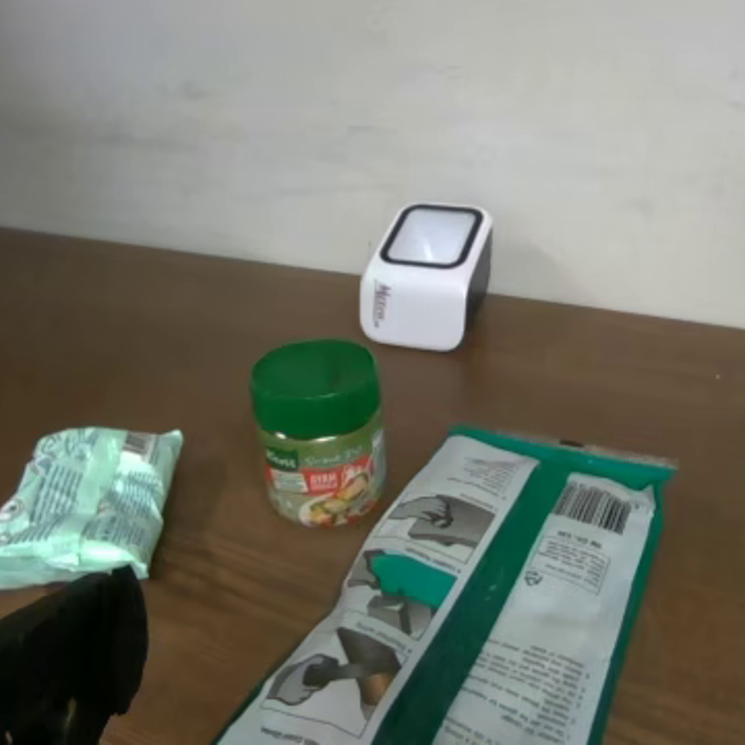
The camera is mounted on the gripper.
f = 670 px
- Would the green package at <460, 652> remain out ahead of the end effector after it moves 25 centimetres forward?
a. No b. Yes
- a
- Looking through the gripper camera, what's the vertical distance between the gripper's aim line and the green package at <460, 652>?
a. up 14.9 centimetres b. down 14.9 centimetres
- b
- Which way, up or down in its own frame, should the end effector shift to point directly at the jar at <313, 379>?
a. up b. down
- b
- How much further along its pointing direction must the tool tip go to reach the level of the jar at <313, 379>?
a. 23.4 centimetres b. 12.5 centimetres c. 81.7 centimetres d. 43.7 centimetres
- a
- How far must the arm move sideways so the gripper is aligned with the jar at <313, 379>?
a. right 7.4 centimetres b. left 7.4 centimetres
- b
